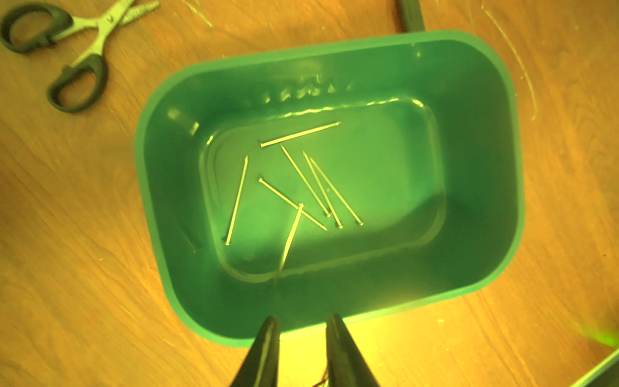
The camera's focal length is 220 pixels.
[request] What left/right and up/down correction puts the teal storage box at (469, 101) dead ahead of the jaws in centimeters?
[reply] 12.6 cm right, then 7.3 cm up
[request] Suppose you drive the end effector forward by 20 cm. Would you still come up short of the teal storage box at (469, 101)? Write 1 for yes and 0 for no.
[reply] 0
